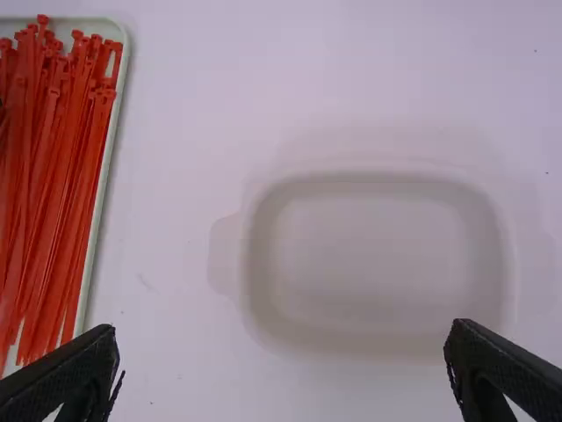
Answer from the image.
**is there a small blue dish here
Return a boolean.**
False

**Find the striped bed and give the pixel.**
I can't find the striped bed in this picture.

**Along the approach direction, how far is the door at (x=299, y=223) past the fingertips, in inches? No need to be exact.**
I don't see a door.

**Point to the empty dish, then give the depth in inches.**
(x=372, y=255), 11 inches

